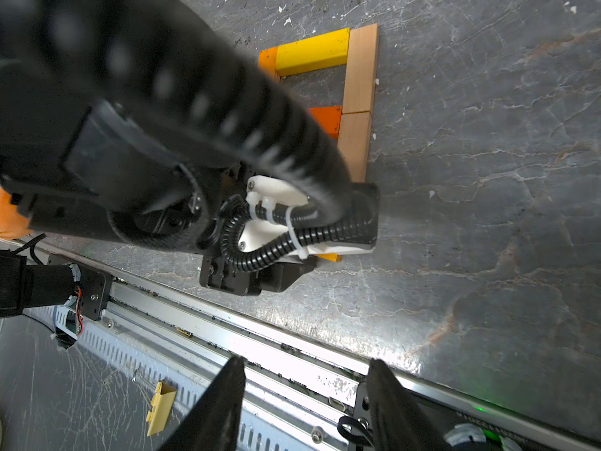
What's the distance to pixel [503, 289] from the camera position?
7.8 inches.
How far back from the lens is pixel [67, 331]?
17.7 inches.
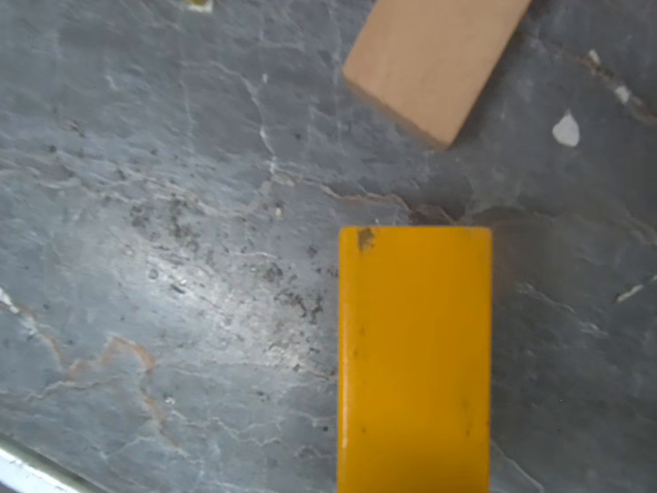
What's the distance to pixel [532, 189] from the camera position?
4.3 inches.
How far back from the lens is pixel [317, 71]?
4.6 inches.
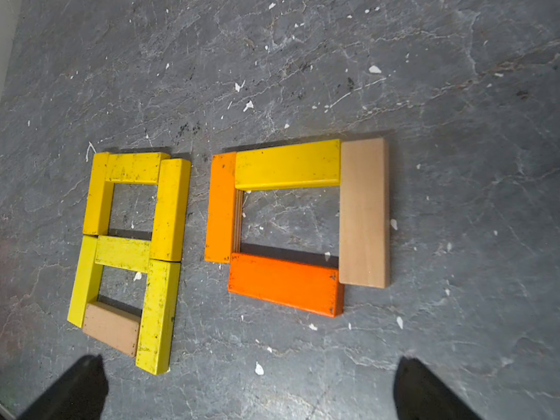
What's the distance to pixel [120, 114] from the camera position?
16.0 inches.
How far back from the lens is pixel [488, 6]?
8.7 inches.
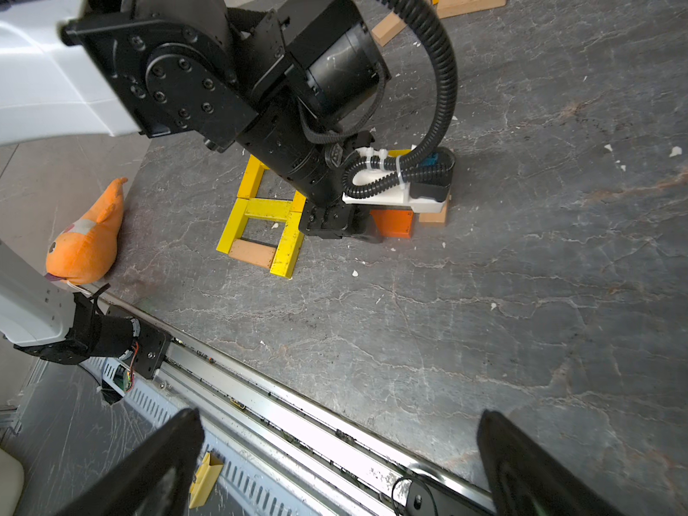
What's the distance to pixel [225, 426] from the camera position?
15.0 inches.
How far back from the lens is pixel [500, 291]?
11.5 inches.
